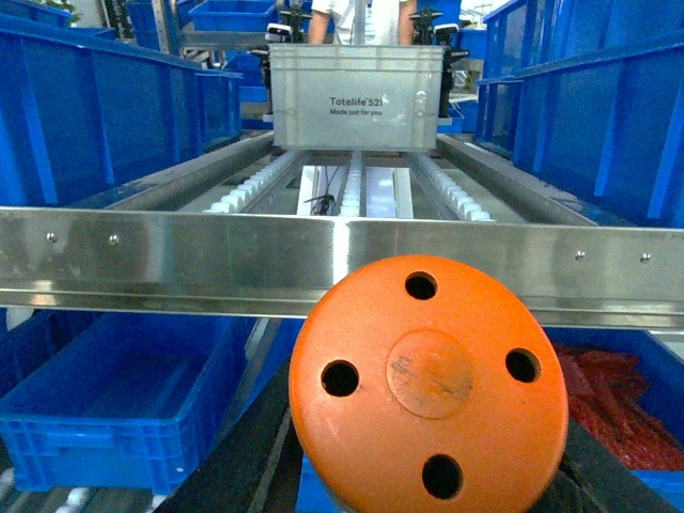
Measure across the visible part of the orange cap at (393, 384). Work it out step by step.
True span ≈ 4.3 cm
Edges: (290, 384), (563, 384)
Span in the image = 563 − 290 = 273 px
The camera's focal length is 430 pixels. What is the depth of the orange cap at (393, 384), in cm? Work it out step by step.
Depth = focal length × true span ÷ span in the image = 430 × 4.3 ÷ 273 = 6.8 cm
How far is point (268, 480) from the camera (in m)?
0.064
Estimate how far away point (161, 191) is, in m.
0.497
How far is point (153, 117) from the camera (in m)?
0.612
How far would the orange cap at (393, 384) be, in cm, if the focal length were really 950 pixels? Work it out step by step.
Depth = focal length × true span ÷ span in the image = 950 × 4.3 ÷ 273 = 15.0 cm
